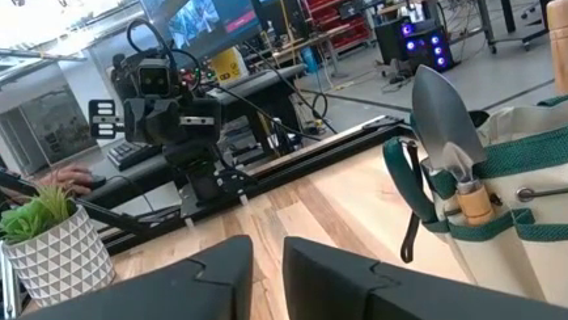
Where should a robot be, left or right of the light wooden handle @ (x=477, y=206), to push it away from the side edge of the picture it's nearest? right
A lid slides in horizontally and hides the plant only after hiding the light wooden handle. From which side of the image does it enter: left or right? right
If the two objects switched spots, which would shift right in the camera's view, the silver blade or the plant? the plant
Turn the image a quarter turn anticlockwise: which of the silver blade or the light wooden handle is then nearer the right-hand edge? the light wooden handle
